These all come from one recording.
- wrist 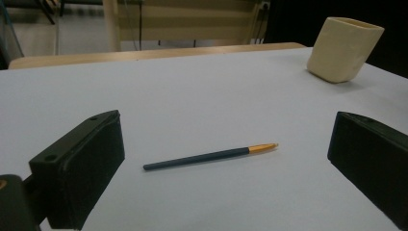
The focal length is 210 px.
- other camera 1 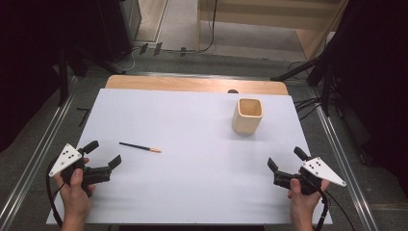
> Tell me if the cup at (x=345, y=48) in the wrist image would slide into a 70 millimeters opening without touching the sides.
No
